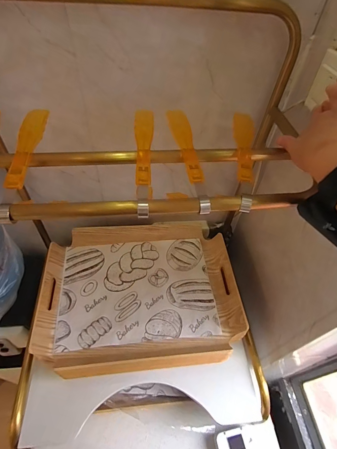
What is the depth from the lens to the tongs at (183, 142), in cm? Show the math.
Opposite edges: (173, 110), (201, 182)
Physical span across the view ≈ 11.4 cm
Apparent span = √((201 - 173)² + (182 - 110)²) = 77 px
Focal length ≈ 260 px
Depth = focal length × physical span / apparent span = 260 × 11.4 / 77 = 38.5 cm
